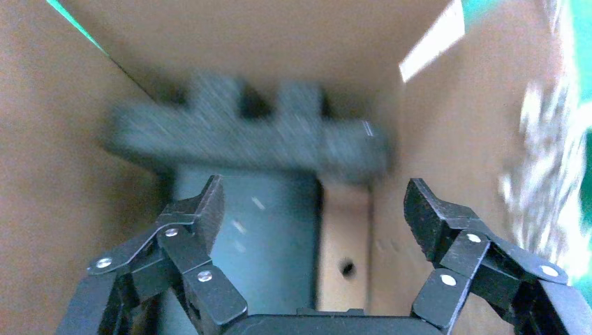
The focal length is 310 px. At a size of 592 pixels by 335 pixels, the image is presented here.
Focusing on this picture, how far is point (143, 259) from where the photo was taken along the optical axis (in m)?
0.097

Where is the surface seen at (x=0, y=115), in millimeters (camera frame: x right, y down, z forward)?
(-177, -33, 179)

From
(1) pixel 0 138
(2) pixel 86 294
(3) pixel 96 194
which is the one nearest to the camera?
(2) pixel 86 294

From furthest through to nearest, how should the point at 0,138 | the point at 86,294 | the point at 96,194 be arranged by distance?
1. the point at 96,194
2. the point at 0,138
3. the point at 86,294

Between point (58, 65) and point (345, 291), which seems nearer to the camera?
point (58, 65)

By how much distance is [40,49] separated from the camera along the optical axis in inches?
8.02

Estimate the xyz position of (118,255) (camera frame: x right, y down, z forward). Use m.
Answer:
(-0.056, 0.027, 0.095)

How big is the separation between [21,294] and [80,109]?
5.47 inches

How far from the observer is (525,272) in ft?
0.296

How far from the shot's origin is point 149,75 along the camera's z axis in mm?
297

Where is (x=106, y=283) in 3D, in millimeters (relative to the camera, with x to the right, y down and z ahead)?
(-53, 31, 83)

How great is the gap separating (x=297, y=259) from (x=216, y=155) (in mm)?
160

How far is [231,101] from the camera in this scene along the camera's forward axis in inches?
11.03

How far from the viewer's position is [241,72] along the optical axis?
0.942 feet

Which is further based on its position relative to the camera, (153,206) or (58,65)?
(153,206)

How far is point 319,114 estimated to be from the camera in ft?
0.979

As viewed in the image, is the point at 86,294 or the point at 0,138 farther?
the point at 0,138

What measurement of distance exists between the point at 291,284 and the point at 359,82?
0.236 meters

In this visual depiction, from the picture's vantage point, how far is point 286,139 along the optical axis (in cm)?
28.5

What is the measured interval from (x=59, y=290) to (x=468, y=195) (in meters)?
0.311

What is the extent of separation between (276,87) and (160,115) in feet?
0.367

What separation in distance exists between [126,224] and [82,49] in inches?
6.73

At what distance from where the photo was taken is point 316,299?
352 mm
